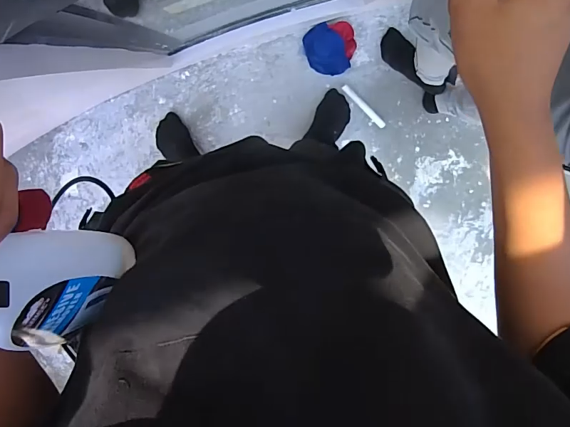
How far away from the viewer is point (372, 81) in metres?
1.224

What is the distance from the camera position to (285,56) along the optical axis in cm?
118.5

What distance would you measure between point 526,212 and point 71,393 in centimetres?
31.4

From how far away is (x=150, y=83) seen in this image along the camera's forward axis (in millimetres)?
1156

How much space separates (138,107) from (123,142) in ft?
0.363

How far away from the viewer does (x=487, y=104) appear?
0.230 meters

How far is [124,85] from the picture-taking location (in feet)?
3.749

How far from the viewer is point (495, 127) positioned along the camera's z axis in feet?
0.771

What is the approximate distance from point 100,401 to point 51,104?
1176mm

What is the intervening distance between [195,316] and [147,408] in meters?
0.067

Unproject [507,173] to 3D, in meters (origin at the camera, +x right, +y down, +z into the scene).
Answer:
(0.137, -0.027, 0.249)

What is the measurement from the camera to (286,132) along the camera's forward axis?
1.233m

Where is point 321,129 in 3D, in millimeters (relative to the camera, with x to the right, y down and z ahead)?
(100, -238, 1220)

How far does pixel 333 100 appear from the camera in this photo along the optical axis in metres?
1.221

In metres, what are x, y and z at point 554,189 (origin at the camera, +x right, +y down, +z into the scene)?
(0.169, -0.019, 0.240)

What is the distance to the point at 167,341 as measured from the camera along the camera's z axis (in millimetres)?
243
